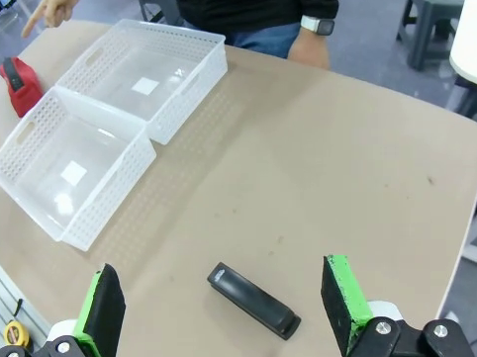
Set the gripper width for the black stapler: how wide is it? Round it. 3cm
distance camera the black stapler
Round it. 39cm
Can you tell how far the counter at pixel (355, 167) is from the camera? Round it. 49cm
